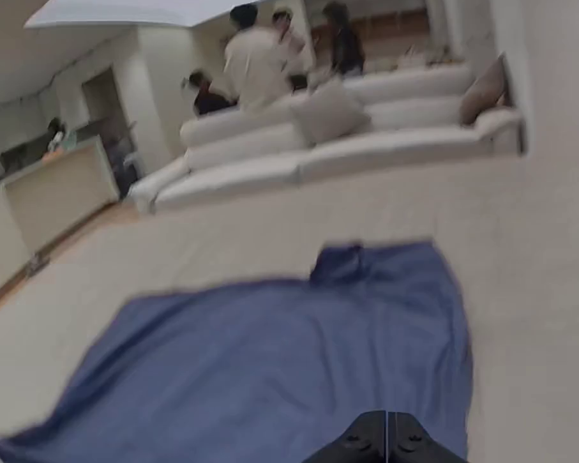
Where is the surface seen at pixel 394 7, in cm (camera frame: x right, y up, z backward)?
(142.9, 356.2, -489.1)

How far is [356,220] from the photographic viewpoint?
813 millimetres

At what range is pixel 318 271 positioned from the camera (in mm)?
585

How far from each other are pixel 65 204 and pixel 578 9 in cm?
508.2

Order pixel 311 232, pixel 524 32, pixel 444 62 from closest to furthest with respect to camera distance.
1. pixel 311 232
2. pixel 524 32
3. pixel 444 62

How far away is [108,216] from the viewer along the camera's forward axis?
14.396ft

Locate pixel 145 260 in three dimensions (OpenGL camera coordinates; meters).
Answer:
(-0.406, -0.072, -0.987)

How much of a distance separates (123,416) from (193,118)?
6.039 m

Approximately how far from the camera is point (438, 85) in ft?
7.334

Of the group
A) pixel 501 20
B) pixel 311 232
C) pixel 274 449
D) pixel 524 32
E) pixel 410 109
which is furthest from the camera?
pixel 410 109

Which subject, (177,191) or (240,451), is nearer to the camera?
(240,451)

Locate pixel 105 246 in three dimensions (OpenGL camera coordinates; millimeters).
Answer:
(-704, -41, -1292)

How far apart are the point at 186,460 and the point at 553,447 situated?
1.270ft

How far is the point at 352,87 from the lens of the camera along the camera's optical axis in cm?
246.8

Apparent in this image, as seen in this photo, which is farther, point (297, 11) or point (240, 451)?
point (297, 11)

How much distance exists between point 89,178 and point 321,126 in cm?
349.5

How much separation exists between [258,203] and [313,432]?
0.890 metres

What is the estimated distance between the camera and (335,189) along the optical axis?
1.088 meters

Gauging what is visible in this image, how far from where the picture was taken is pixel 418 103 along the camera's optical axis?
2280 millimetres

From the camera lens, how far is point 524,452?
9.31 inches

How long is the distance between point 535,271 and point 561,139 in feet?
5.025

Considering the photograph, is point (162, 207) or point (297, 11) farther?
point (297, 11)

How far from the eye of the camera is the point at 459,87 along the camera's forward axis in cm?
218.0
